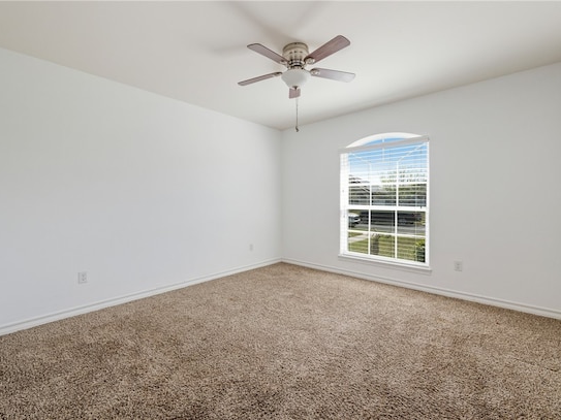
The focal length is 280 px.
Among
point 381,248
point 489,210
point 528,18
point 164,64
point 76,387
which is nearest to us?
point 76,387

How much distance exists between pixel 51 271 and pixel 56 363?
1036 mm

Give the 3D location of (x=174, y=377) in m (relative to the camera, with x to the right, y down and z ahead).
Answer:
(-0.71, 1.12, 1.86)

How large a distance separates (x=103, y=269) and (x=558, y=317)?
4641 millimetres

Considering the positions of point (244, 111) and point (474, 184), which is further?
point (244, 111)

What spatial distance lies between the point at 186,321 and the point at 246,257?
6.59 ft

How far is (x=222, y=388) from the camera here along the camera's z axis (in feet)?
5.75

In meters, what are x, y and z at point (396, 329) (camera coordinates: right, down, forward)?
(1.05, 1.09, 2.59)

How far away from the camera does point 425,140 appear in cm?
363

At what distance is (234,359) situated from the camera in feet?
6.81

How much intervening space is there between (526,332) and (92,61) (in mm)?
4674

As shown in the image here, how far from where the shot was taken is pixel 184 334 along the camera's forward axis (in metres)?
2.44

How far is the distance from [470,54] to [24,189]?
4237 millimetres

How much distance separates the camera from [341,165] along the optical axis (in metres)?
4.48

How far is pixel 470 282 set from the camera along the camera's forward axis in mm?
3322

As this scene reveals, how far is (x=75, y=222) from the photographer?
9.19 feet

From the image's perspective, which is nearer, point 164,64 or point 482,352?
point 482,352

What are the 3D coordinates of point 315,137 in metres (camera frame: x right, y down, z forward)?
(0.59, -1.22, 4.76)

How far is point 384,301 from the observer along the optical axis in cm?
328

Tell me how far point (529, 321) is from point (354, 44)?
3.05 meters

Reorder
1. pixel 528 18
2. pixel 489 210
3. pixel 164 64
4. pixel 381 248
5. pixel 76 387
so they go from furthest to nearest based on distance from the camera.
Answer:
pixel 381 248 > pixel 489 210 > pixel 164 64 > pixel 528 18 > pixel 76 387

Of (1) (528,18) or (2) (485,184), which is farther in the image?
(2) (485,184)

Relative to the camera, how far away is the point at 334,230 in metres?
4.56
